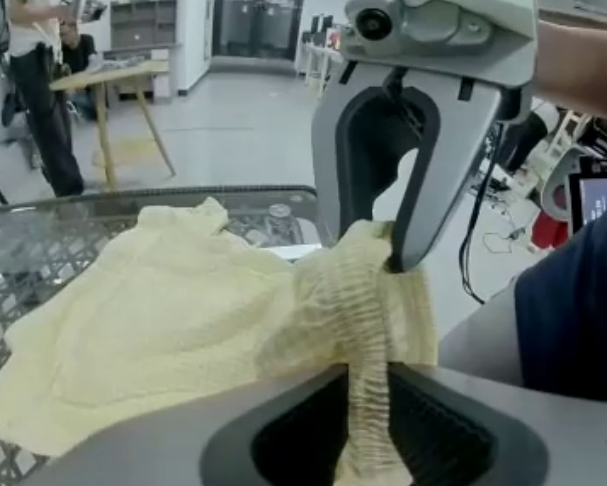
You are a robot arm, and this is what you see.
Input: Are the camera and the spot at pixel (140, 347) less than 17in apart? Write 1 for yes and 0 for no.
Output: 1
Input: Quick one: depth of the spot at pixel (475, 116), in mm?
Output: Approx. 86mm.
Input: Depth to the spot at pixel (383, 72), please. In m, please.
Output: Approx. 0.11m.
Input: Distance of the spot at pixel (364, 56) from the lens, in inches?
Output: Approx. 5in.
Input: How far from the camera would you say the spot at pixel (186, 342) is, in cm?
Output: Approx. 20cm.
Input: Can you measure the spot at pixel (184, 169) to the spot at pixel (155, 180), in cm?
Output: Approx. 24cm.
